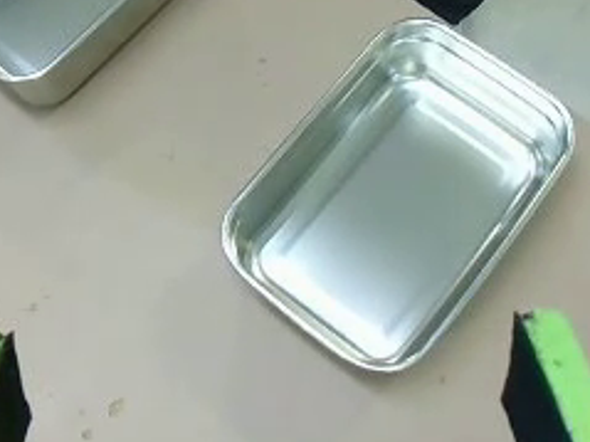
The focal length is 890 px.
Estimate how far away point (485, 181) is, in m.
0.514
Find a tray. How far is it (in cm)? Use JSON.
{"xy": [378, 218], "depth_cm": 51.3}
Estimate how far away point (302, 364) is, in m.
0.478
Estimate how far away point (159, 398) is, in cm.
47.8
